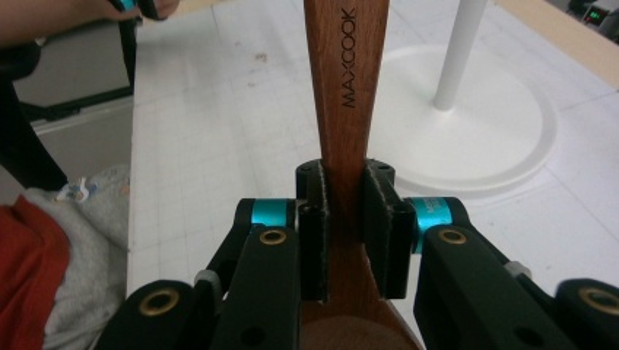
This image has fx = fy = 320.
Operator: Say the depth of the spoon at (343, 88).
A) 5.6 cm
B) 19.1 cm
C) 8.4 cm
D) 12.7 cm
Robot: C
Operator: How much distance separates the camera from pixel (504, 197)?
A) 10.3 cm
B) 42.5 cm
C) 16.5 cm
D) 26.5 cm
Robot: D
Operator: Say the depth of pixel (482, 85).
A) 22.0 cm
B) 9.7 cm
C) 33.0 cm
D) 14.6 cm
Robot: C
